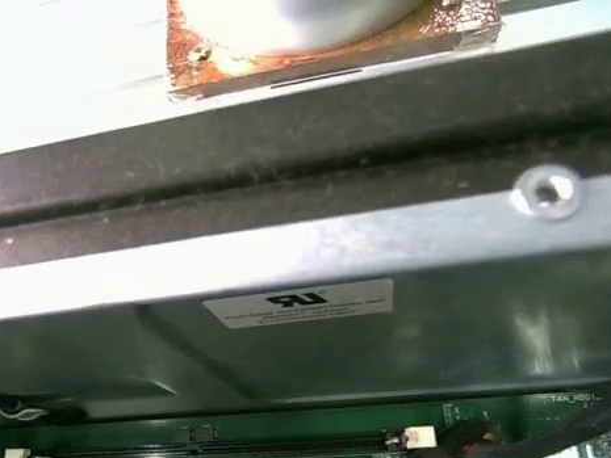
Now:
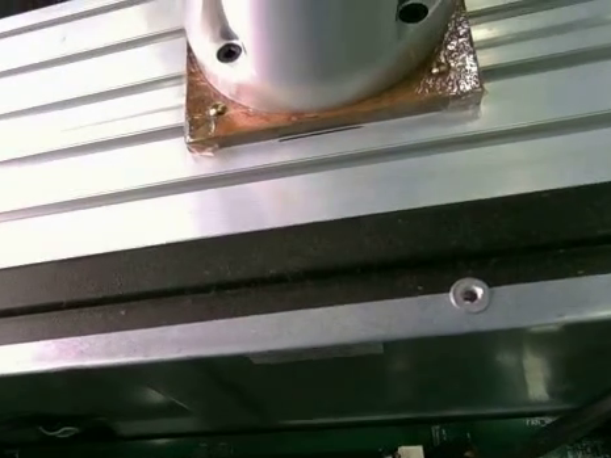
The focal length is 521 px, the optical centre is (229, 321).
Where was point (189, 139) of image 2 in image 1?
[170, 88]
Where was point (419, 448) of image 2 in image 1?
[430, 429]
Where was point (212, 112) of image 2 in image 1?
[194, 56]
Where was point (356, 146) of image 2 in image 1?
hidden
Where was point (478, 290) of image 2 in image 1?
[562, 184]
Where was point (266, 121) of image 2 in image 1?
[254, 65]
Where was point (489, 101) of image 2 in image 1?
[507, 37]
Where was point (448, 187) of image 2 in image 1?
hidden
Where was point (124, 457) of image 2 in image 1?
[96, 441]
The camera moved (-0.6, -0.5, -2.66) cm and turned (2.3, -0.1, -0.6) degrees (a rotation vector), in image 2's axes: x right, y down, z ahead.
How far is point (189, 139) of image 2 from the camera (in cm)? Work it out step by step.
Match in image 1: (170, 88)
Lens distortion: small
Corrected for the turn = (170, 88) rotated by (-2.3, 0.1, 0.6) degrees = (174, 112)
Shift in y = 112 - 139 = -27 px
Pixels from centre = 112 - 321 = -209 px
Depth = (focal length · move down - pixels from centre · move ahead) / shift = (521 · (-0.5) - (-209) · (-2.66)) / (-27) = (-260.5 - 555.94) / (-27) = -816.44 / (-27) = 30.2 cm
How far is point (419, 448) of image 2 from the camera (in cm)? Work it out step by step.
Match in image 1: (430, 429)
Lens distortion: small
Corrected for the turn = (430, 429) rotated by (-2.3, 0.1, 0.6) degrees = (432, 453)
Shift in x = 432 - 419 = 13 px
Pixels from centre = 432 - 229 = 203 px
Depth = (focal length · move right - pixels from centre · move ahead) / shift = (521 · (-0.6) - 203 · (-2.66)) / 13 = (-312.6 - (-539.98)) / 13 = 227.38 / 13 = 17.5 cm
